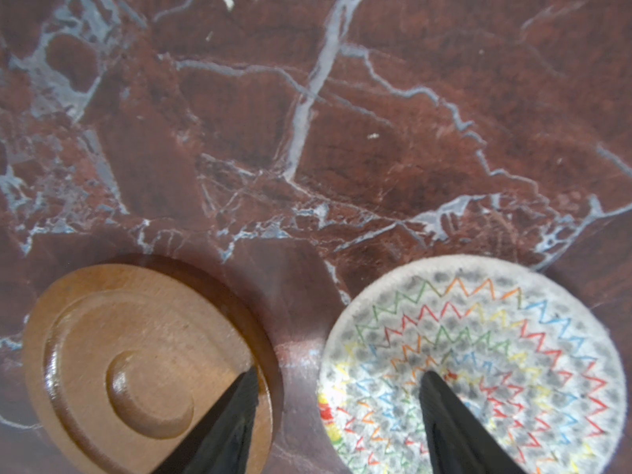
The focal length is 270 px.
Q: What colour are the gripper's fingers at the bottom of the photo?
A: The gripper's fingers are black.
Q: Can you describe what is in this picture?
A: A round brown wooden-looking object and a round whitish mat with colourful zigzag patterns sit on a dark reddish marbled surface with pale veins, with black gripper fingers at the bottom edge.
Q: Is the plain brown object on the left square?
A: No, the plain brown object on the left is round.
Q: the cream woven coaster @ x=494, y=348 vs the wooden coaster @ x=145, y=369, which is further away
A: The wooden coaster.
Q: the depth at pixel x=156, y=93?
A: It's roughly 3.9 in from the lens.
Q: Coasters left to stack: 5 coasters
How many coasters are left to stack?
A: There are 5 coasters left to stack.
